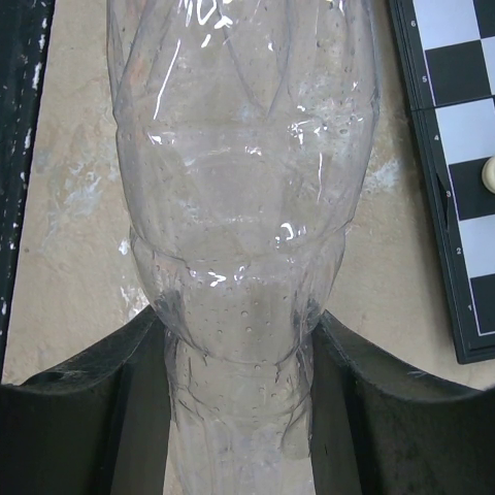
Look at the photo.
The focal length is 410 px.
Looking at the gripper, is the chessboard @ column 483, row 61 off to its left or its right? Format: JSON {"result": "right"}
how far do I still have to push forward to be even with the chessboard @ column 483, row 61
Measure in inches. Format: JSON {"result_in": 6.6}
